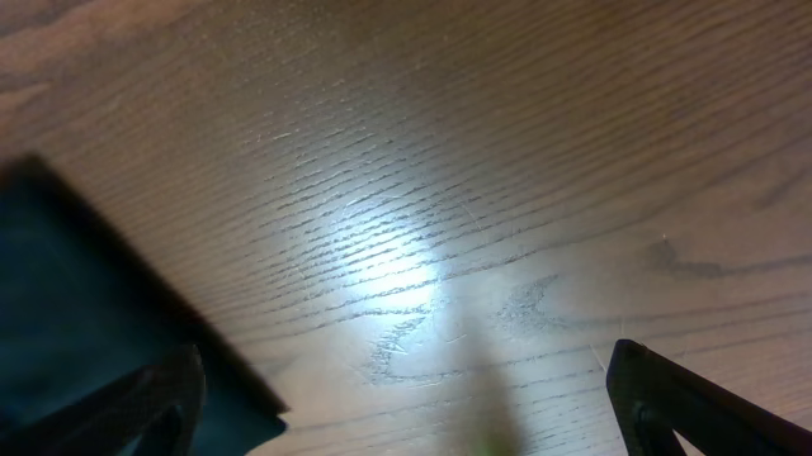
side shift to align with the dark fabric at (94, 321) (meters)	0.18 to the left
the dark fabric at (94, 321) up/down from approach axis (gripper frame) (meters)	0.08 down
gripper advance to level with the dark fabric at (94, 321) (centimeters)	12
